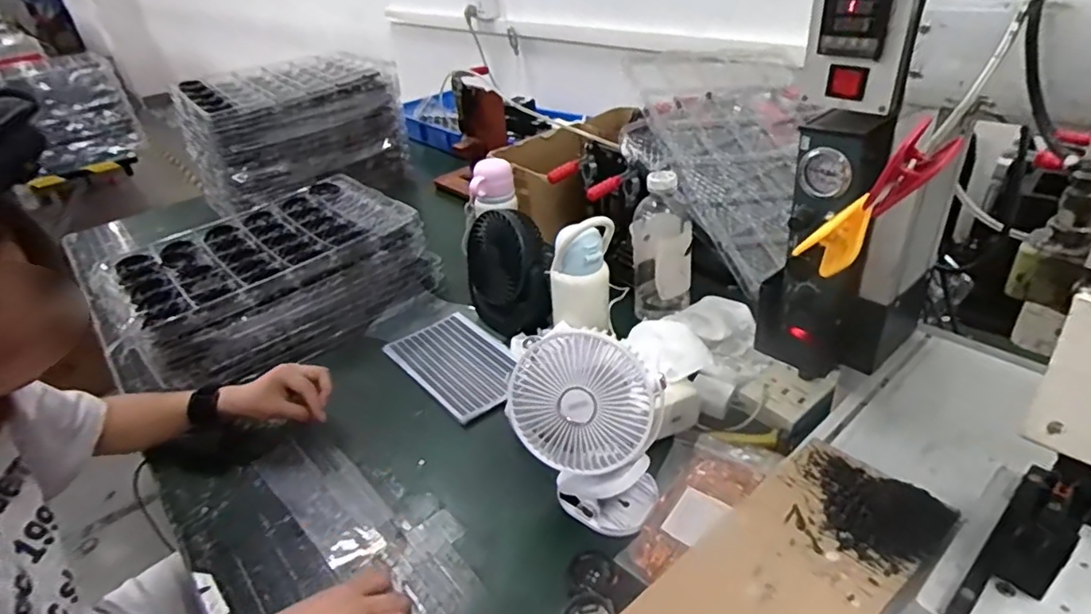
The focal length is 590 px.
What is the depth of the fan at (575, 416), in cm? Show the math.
Edge pixels: (586, 327), (586, 527)
Actual span ~ 20.7 cm
Span in the image = 527 - 327 = 200 px
Distance = focal length * actual span / span in the image = 590 * 20.7 / 200 = 61.1 cm
